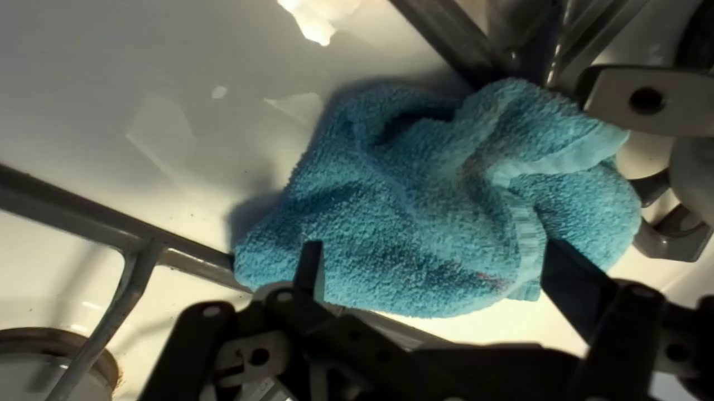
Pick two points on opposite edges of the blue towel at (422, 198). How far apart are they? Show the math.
Real size ≈ 17.4 cm
Edge pixels: (276, 202), (636, 194)
Size in the image = sqrt((636 - 276)^2 + (202 - 194)^2) = 360 px
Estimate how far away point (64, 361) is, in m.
0.207
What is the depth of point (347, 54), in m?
0.167
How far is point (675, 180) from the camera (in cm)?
22.2
